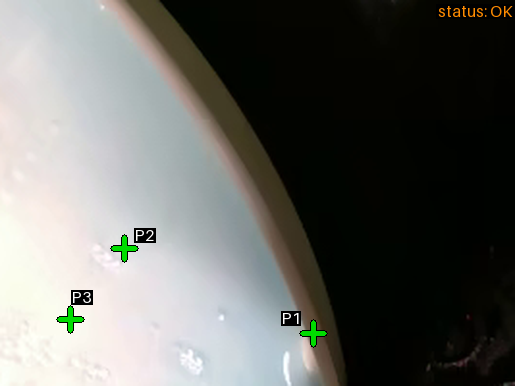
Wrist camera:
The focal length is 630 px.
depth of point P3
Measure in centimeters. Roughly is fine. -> Around 11 centimeters.
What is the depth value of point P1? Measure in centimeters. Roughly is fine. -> Around 9 centimeters.
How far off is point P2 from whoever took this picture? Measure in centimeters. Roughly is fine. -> Around 10 centimeters.
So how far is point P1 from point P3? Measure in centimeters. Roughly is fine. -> Around 5 centimeters.
